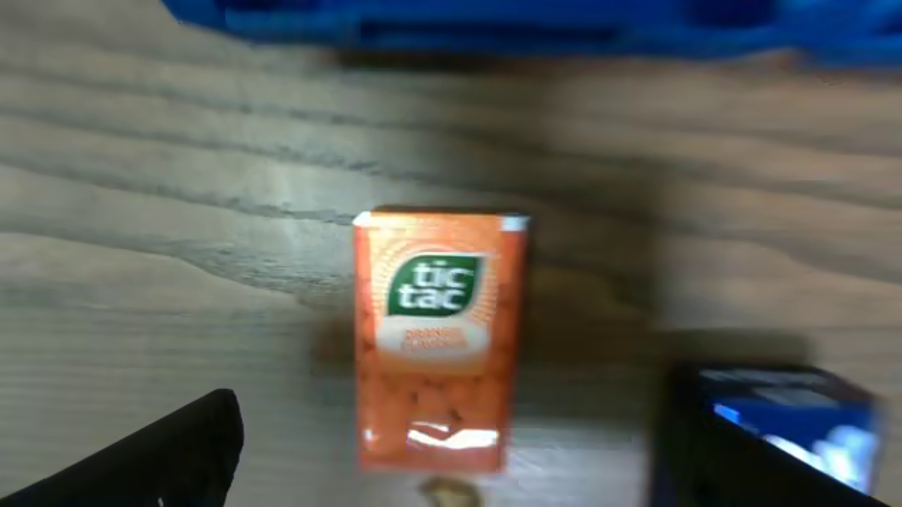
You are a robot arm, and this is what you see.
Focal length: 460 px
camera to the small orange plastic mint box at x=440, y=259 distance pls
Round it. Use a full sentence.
From the lens, the small orange plastic mint box is about 0.10 m away.

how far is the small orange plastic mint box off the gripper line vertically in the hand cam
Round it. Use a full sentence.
The vertical component of the small orange plastic mint box's offset from the gripper axis, in the wrist image, is 0.03 m up.

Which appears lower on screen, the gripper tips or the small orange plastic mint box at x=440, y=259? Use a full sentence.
In the picture, the gripper tips appear lower than the small orange plastic mint box at x=440, y=259.

